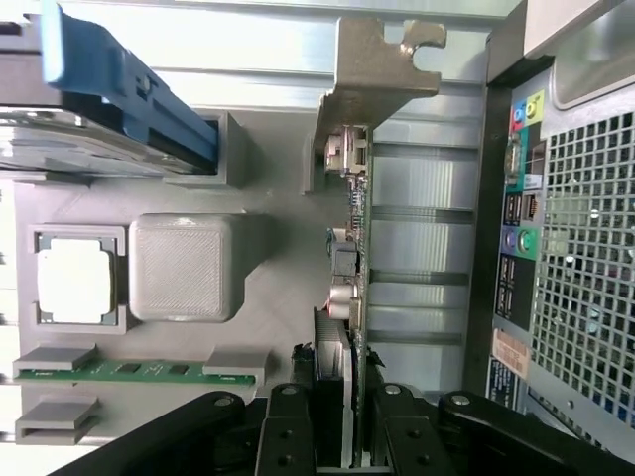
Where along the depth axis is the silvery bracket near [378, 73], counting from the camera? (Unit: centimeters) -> 8.7 cm
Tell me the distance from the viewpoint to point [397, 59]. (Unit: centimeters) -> 8.7 cm
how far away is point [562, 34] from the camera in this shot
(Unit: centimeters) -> 16.3 cm
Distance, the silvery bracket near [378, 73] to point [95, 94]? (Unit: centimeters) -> 6.5 cm
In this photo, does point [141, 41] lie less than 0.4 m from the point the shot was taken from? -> yes
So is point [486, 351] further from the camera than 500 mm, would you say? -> no
